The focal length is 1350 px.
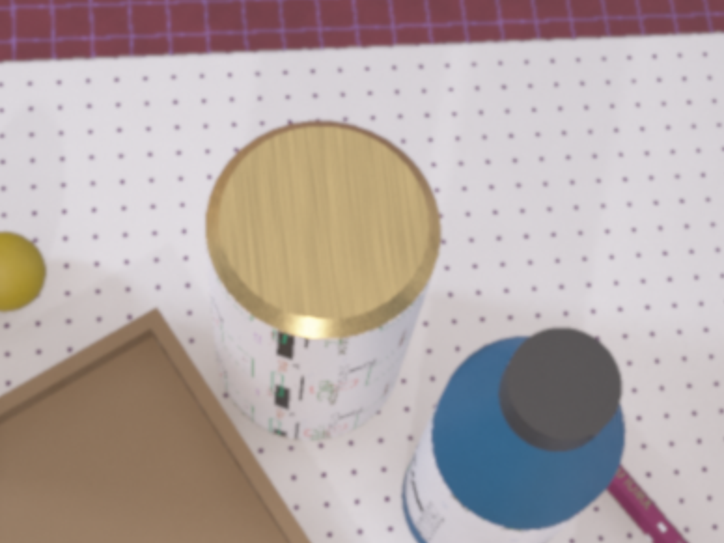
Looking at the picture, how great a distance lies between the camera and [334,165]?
383mm

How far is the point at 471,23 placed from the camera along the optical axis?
1.476m

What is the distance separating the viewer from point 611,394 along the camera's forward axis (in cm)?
34.1

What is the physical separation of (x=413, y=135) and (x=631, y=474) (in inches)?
6.07

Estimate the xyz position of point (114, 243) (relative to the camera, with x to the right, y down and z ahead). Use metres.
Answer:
(-0.090, -0.010, 0.500)

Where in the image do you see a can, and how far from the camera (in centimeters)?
(318, 275), 37.0 centimeters

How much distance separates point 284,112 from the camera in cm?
52.4

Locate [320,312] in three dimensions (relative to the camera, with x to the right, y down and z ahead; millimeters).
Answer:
(-11, 11, 366)

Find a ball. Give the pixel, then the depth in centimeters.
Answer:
[4, 271], 46.4 centimeters

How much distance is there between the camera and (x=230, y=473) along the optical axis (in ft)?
1.538

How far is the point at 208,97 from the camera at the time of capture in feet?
1.719

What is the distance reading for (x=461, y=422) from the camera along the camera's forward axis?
1.213 feet

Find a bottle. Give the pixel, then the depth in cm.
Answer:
(515, 450), 35.5 cm

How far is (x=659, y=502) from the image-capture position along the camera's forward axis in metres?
0.479
